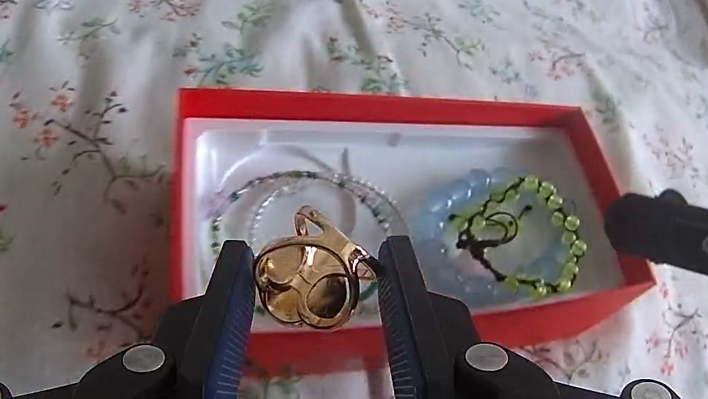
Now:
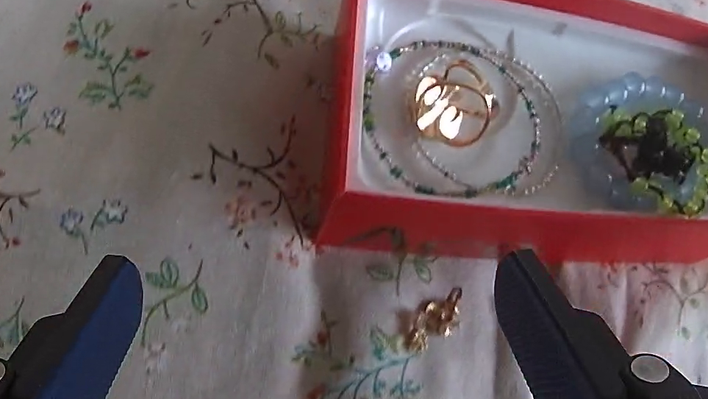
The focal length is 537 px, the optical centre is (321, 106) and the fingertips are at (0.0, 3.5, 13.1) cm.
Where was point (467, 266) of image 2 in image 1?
[334, 381]
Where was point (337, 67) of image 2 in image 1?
[172, 214]
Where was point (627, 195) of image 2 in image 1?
[480, 290]
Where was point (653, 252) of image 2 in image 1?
[527, 336]
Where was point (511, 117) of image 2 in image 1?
[353, 235]
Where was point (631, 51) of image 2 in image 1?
[475, 146]
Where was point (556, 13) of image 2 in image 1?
[390, 125]
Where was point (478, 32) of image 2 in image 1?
[313, 156]
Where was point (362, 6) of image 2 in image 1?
[191, 149]
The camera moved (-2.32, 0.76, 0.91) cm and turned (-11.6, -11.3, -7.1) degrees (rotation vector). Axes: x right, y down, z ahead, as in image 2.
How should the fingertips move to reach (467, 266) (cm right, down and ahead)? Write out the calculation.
Same point in image 1: (334, 381)
Lens distortion: too large to triangulate
Estimated depth ≈ 19.4 cm
Right of the camera ≈ 5.6 cm
Down from the camera ≈ 6.1 cm
Offset = (right, down, depth) - fingertips = (5.6, 6.1, 19.4) - (0.0, 3.5, 13.1) = (5.6, 2.6, 6.3) cm
Between the fingers? no
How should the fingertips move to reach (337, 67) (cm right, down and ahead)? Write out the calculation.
Same point in image 1: (172, 214)
Lens distortion: too large to triangulate
Estimated depth ≈ 20.0 cm
Right of the camera = (x - centre x) · depth / focal length = (337 - 321) · 20.0 / 537 = 0.6 cm
Down from the camera = (y - centre y) · depth / focal length = (67 - 106) · 20.0 / 537 = -1.5 cm
Offset = (right, down, depth) - fingertips = (0.6, -1.5, 20.0) - (0.0, 3.5, 13.1) = (0.6, -5.0, 6.9) cm
Between the fingers? no
